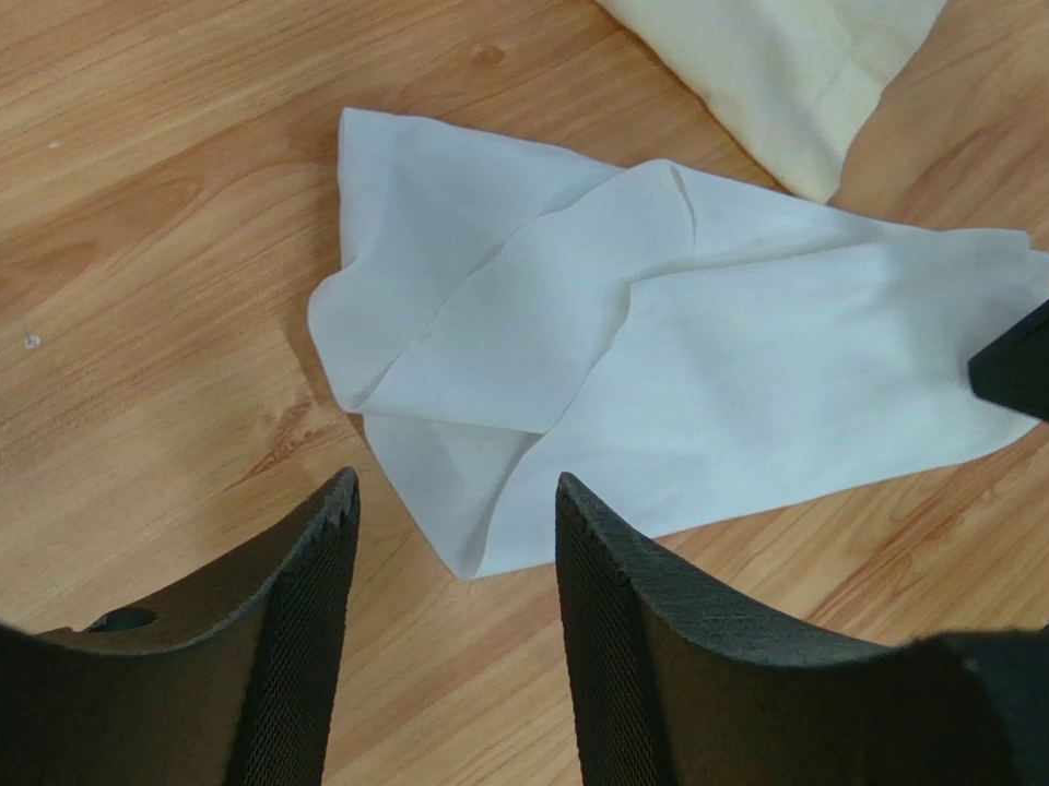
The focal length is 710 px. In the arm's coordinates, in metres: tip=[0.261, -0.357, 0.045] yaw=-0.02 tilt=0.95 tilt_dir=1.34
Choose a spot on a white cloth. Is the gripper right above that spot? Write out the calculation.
White cloth: at (655, 329)
Going straight down, the gripper lands at: (417, 478)
Error right in the picture ≈ 0.065 m
Error up in the picture ≈ 0.041 m
Picture right, in the arm's axes = (cos(yaw), sin(yaw)) = (cos(-0.02), sin(-0.02)) = (1.000, -0.020)
Picture up, in the arm's axes = (-sin(yaw), cos(yaw)) = (0.020, 1.000)
Move = error right × picture right + error up × picture up = 0.065 × (1.000, -0.020) + 0.041 × (0.020, 1.000) = (0.066, 0.040) m
New position = tip + move = (0.261, -0.357) + (0.066, 0.040) = (0.327, -0.317) m
Distance to move = √(0.066² + 0.040²) = 0.077 m
Lined up (within 0.02 m)? 0.077 ≥ 0.02, so no
